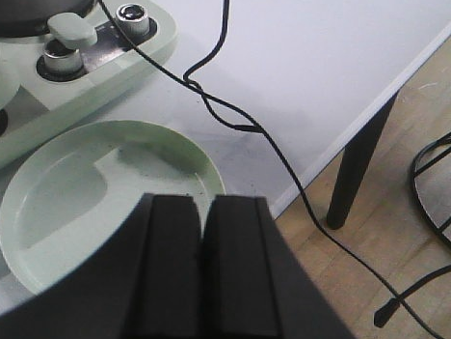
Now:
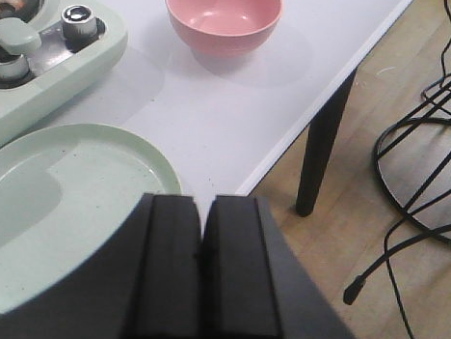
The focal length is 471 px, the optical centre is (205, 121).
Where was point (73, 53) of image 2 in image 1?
[125, 51]
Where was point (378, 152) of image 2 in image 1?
[415, 169]
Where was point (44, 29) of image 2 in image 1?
[98, 25]
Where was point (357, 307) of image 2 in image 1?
[386, 329]
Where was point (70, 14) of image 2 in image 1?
[125, 13]
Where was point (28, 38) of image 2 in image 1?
[85, 33]
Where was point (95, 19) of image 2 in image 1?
[148, 19]
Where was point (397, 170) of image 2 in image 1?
[434, 189]
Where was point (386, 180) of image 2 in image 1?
[423, 198]
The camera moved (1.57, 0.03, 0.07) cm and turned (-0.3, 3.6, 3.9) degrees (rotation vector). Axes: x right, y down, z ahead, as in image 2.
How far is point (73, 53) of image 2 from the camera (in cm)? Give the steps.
Same point in image 1: (125, 51)
Lens distortion: small
Without the rotation = (125, 51) rotated by (0.3, -3.6, -3.9) degrees = (89, 54)
Parallax in x = 89 - 73 = 16 px
Pixels from centre = 89 - 205 = -116 px
Depth = (focal length * move right - pixels from centre * move ahead) / parallax = (471 * 1.57 - (-116) * 0.07) / 16 = (739.47 - (-8.12)) / 16 = 747.59 / 16 = 46.7 cm
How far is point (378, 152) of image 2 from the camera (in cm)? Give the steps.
Same point in image 1: (415, 169)
Lens distortion: small
Without the rotation = (415, 169) rotated by (0.3, -3.6, -3.9) degrees = (383, 152)
Parallax in x = 383 - 378 = 5 px, too small to triangulate
Estimated depth ~ 148.9 cm
